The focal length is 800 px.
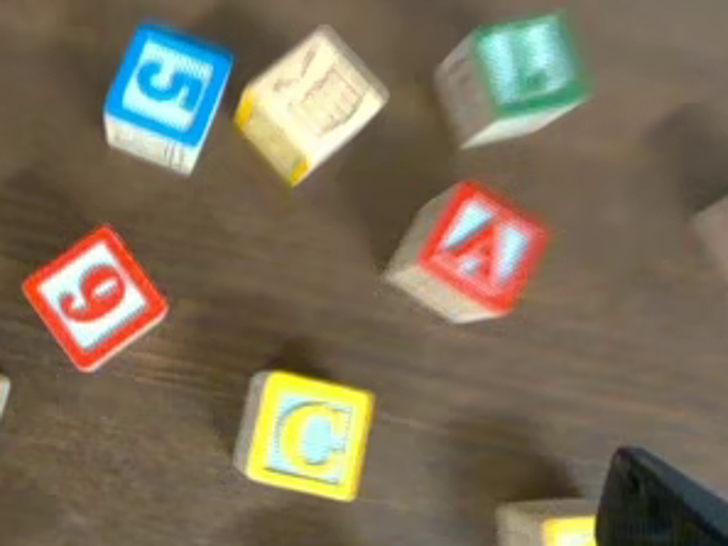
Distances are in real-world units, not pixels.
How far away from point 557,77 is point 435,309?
0.084 meters

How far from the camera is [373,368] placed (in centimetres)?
26.5

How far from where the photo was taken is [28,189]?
24.3 cm

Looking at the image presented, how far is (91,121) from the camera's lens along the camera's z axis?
0.825 feet

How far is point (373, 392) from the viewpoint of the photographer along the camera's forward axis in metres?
0.264

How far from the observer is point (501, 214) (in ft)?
0.820

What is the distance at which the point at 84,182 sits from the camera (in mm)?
248

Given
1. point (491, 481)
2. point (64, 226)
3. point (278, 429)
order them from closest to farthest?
point (278, 429) < point (64, 226) < point (491, 481)

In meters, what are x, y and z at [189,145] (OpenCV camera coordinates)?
(-0.051, -0.037, 0.228)

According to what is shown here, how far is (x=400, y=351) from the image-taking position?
0.268m

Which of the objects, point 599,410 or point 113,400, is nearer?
point 113,400

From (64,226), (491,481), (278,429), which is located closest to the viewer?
(278,429)

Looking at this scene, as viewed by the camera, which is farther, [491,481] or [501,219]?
[491,481]

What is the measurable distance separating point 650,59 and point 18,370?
0.248 meters

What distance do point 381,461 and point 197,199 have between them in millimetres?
103

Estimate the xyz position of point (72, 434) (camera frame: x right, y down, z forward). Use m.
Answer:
(-0.090, 0.050, 0.236)

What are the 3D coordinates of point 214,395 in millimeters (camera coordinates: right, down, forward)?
(-48, 39, 250)

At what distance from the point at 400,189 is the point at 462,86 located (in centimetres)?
3.9

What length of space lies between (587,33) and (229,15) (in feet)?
0.430

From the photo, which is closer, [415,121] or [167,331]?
[167,331]

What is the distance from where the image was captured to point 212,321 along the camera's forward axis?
0.253 metres

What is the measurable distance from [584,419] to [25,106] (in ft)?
0.695

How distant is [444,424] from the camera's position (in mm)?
269
